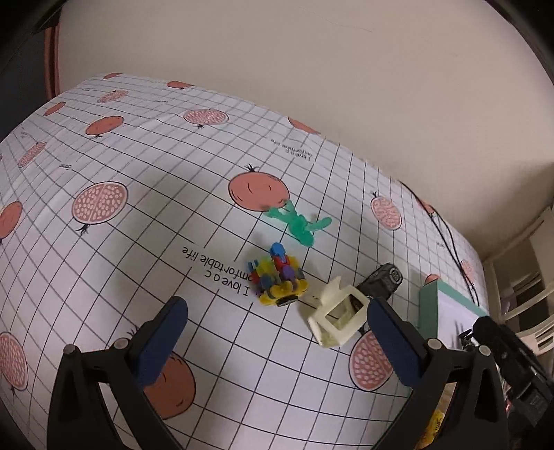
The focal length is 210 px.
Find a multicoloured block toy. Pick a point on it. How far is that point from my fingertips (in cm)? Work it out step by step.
Where the fingertips would meet: pixel (275, 293), depth: about 13.1 cm
Multicoloured block toy: pixel (279, 280), depth: about 15.0 cm
Forward = object depth - fingertip depth = 15.0 - 13.1 = 1.9 cm
Right of the fingertips: about 0.3 cm
Down from the fingertips: about -0.4 cm
Total distance = sqrt(forward^2 + right^2 + down^2) = sqrt(1.9^2 + 0.3^2 + (-0.4)^2) = 2.0 cm
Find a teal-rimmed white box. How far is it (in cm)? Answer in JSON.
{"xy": [447, 313], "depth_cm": 22.4}
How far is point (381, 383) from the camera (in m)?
0.155
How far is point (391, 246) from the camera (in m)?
0.258
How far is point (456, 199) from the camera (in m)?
0.361
